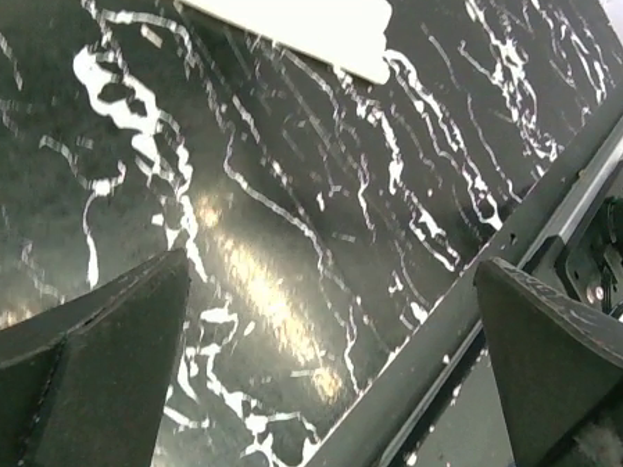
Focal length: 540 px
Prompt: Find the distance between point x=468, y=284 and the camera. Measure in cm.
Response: 35.5

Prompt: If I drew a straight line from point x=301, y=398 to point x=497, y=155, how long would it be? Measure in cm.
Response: 23.6

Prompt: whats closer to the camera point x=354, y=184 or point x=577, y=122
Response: point x=354, y=184

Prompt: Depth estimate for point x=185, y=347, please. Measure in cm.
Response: 22.7

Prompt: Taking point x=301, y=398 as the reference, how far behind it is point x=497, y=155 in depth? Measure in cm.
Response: 13.5

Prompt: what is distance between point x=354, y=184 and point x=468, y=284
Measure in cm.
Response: 11.5

